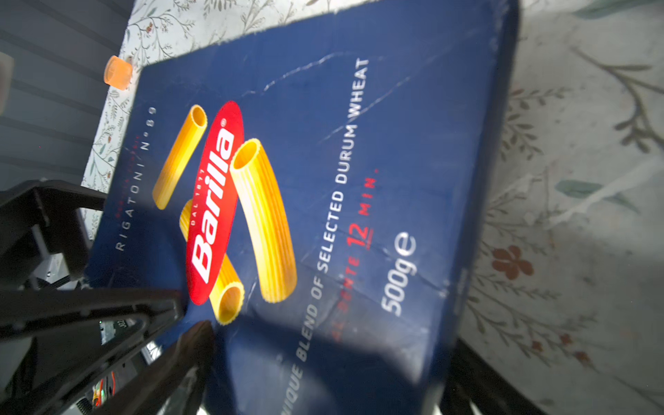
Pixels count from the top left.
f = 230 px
Q: camera image wise should i go up or down to be aiming at the wide Barilla box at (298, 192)
Reply in plain English.
A: Up, toward the wide Barilla box.
Q: Quick check: fingertips to the wide Barilla box, along the approach axis, how far, in centimetres? Reply in plain English.
A: 1.1 cm or so.
Q: How much left-right adjustment before the fingers are lined up with the wide Barilla box, in centimetres? Reply in plain English.
A: 0.6 cm left, roughly.
